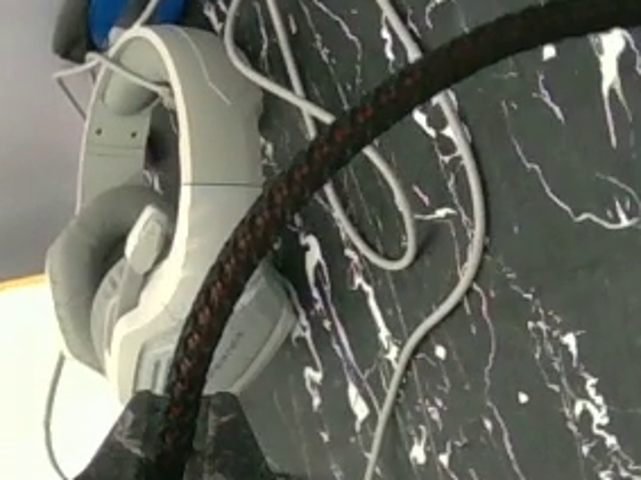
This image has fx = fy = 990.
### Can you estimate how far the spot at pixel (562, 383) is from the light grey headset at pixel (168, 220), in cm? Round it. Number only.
20

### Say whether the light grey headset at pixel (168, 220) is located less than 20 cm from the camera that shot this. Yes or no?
no

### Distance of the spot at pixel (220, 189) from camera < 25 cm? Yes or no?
no

